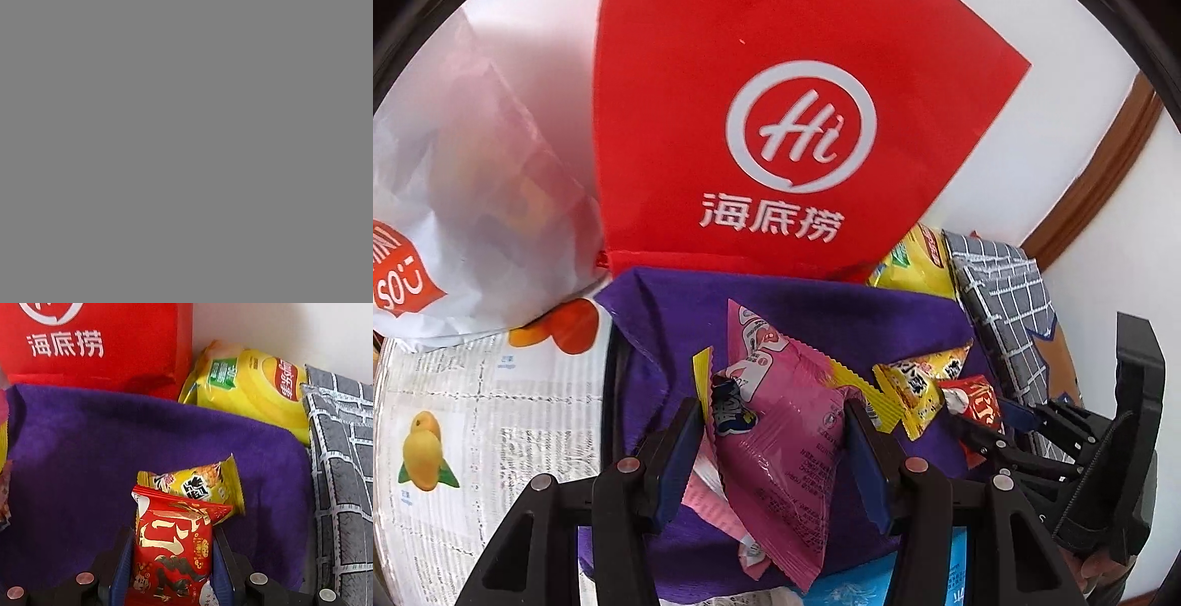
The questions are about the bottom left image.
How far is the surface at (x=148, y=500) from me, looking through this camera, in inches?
~4.6 inches
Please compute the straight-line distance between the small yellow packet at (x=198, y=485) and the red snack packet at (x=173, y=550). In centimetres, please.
~5.3 centimetres
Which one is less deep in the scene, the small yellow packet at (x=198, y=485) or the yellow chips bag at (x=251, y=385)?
the small yellow packet
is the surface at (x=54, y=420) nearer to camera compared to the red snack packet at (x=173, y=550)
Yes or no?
no
